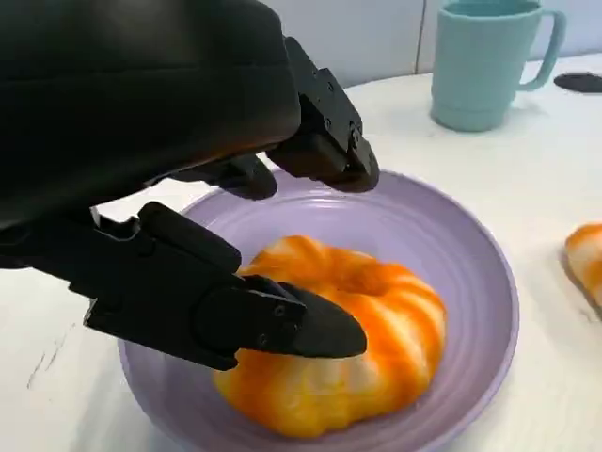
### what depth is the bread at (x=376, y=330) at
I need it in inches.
approx. 5.7 inches

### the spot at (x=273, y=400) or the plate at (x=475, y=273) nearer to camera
the spot at (x=273, y=400)

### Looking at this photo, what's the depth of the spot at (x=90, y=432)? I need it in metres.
approx. 0.164 metres

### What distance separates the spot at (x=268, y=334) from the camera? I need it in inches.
approx. 4.0 inches

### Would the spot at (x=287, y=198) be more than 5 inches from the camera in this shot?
yes

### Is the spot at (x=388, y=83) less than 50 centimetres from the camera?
yes

